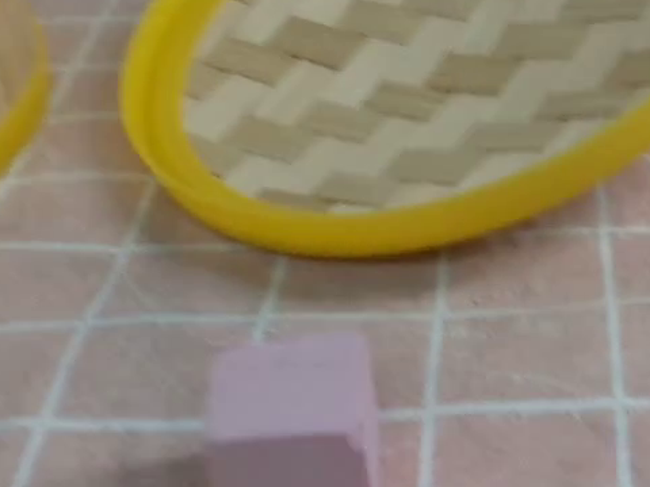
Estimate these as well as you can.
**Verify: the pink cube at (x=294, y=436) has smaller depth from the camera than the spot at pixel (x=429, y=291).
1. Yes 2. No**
1.

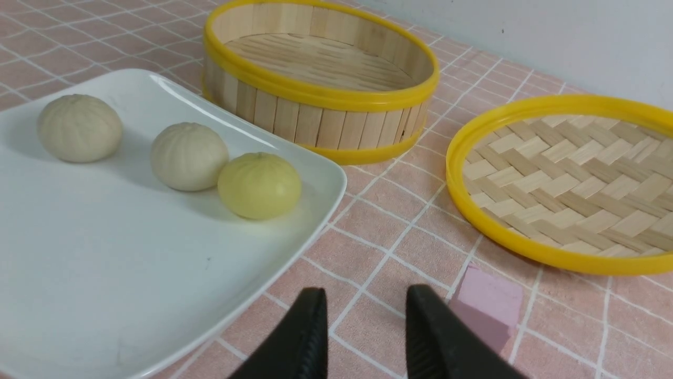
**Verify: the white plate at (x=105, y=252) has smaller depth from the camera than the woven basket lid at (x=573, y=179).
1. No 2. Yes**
2.

